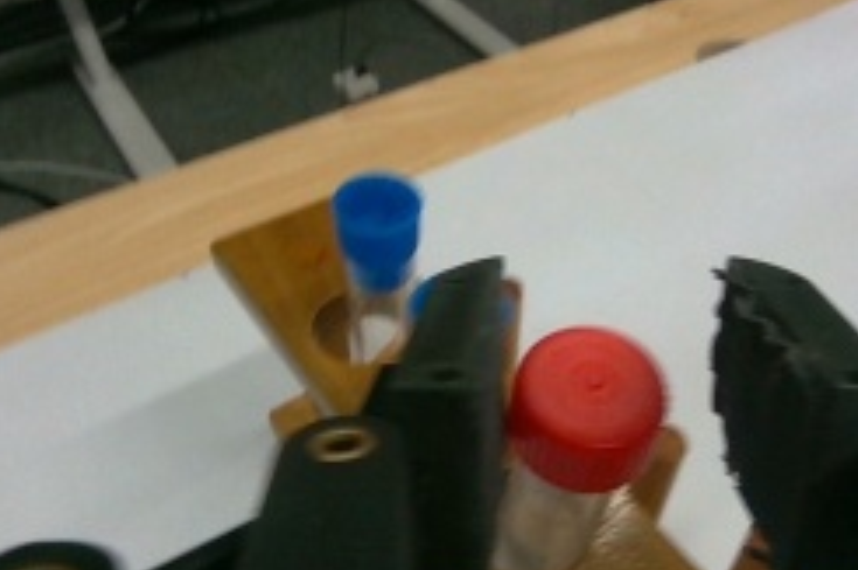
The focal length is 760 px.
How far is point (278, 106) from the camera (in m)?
1.460
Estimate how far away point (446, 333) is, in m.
0.085
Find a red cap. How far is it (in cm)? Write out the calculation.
Position in the image: (586, 410)
Opposite edges: (586, 330), (586, 491)
Size in pixels = 491 − 330 = 161 px
Actual size ≈ 2.1 cm
Distance = focal length × actual size / size in pixels = 760 × 2.1 / 161 = 9.9 cm
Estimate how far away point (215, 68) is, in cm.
155.1
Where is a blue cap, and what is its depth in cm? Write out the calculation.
Position in the image: (376, 201)
Opposite edges: (378, 176), (378, 288)
Size in pixels = 288 − 176 = 112 px
Actual size ≈ 2.1 cm
Distance = focal length × actual size / size in pixels = 760 × 2.1 / 112 = 14.2 cm
